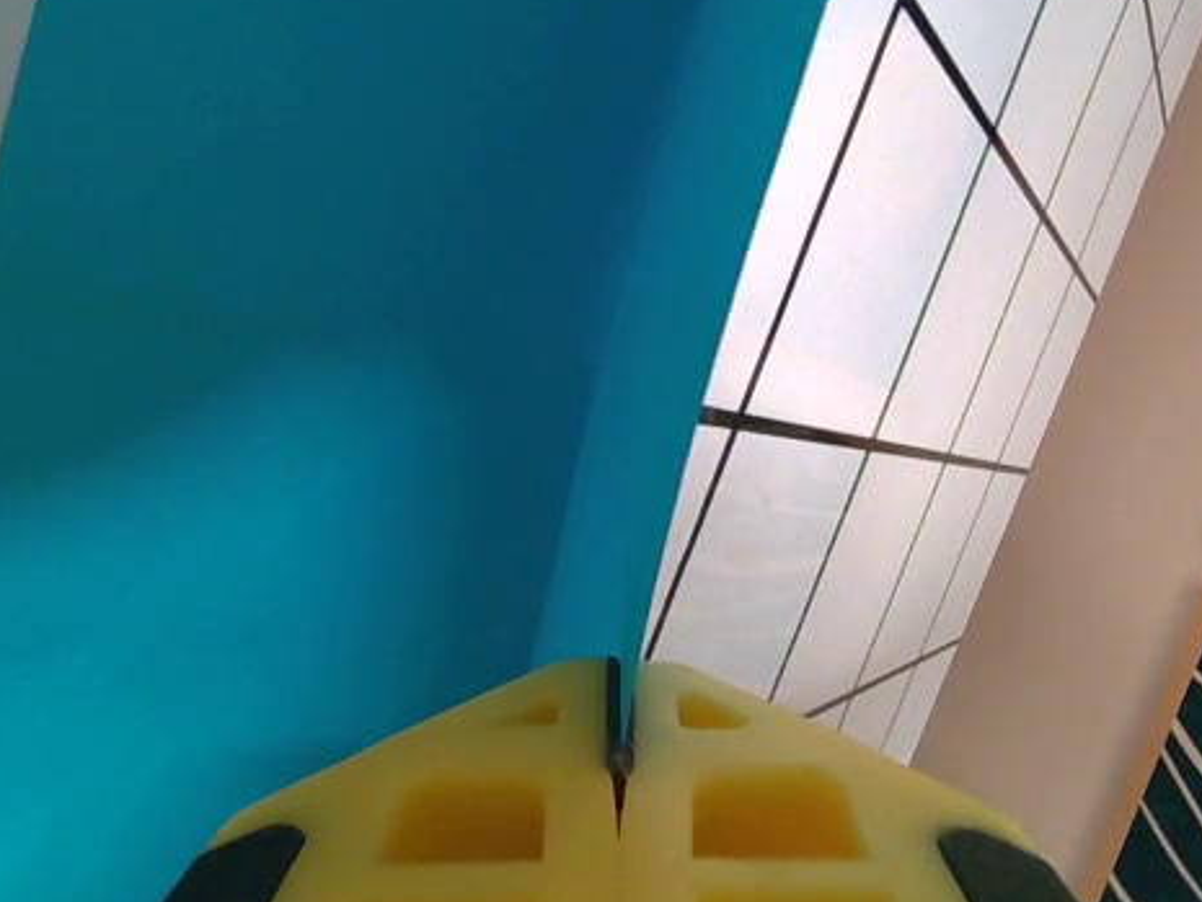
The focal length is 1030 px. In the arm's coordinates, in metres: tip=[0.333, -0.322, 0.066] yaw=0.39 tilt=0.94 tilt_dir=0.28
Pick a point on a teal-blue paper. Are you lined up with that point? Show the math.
Teal-blue paper: at (337, 231)
Going straight down, the gripper lands at: (251, 486)
Error right in the picture ~ 0.017 m
Error up in the picture ~ 0.026 m
Picture right, in the arm's axes = (cos(yaw), sin(yaw)) = (cos(0.39), sin(0.39)) = (0.925, 0.380)
Picture up, in the arm's axes = (-sin(yaw), cos(yaw)) = (-0.380, 0.925)
Move = error right * picture right + error up * picture up = 0.017 * (0.925, 0.380) + 0.026 * (-0.380, 0.925) = (0.006, 0.031) m
New position = tip + move = (0.333, -0.322) + (0.006, 0.031) = (0.339, -0.291) m
Length of the move = sqrt(0.006**2 + 0.031**2) = 0.032 m
Lined up (within 0.02 m)? 0.032 >= 0.02, so no
